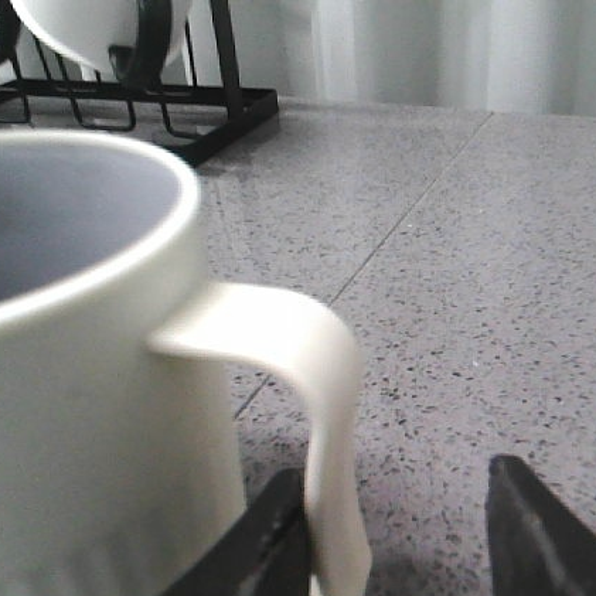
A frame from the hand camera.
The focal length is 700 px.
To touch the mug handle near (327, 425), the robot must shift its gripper 11 millimetres left, 23 millimetres up and 11 millimetres back.
